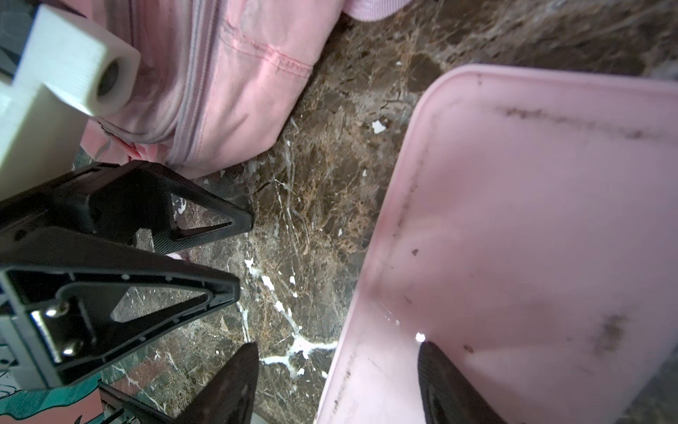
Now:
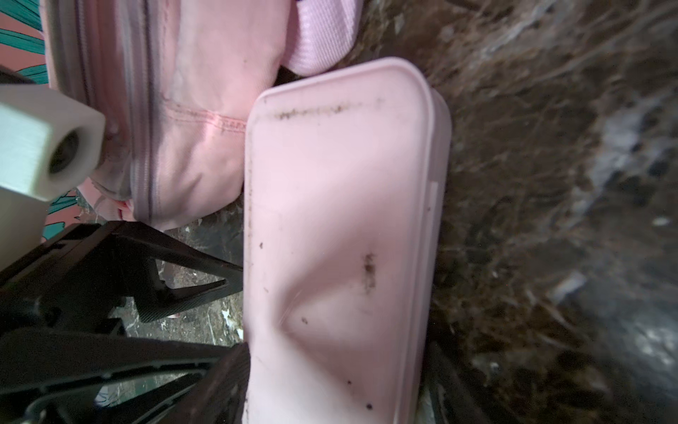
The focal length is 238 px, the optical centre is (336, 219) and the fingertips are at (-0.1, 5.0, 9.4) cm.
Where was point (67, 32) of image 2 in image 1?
out of view
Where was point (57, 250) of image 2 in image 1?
[93, 172]
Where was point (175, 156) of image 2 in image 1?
[229, 91]
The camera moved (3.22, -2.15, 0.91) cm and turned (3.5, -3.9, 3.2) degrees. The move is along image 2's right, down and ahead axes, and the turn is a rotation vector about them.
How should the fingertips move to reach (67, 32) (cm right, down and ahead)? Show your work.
Match in image 1: out of view, so can't triangulate
Depth ≈ 11.1 cm
Right of the camera ≈ -12.5 cm
Down from the camera ≈ -8.2 cm
Offset = (right, down, depth) - fingertips = (-12.5, -8.2, 11.1) - (-0.1, 5.0, 9.4) = (-12.4, -13.2, 1.7) cm
If I closed now, would that point be between the fingertips? no
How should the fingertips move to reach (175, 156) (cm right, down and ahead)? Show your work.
Match in image 1: (229, 91)
Lens distortion: small
Corrected for the turn = (229, 91) rotated by (-3.5, 3.9, -3.2) degrees = (245, 118)
Disparity in x = 245 - 175 = 70 px
Pixels from centre = 245 - 336 = -91 px
Depth = (focal length × move right - pixels from centre × move ahead) / disparity = (238 × 3.22 - (-91) × 0.91) / 70 = (766.36 - (-82.81)) / 70 = 849.17 / 70 = 12.1 cm
Right of the camera ≈ -8.2 cm
Down from the camera ≈ -3.0 cm
Offset = (right, down, depth) - fingertips = (-8.2, -3.0, 12.1) - (-0.1, 5.0, 9.4) = (-8.1, -8.0, 2.7) cm
If I closed now, would that point be between the fingertips? no
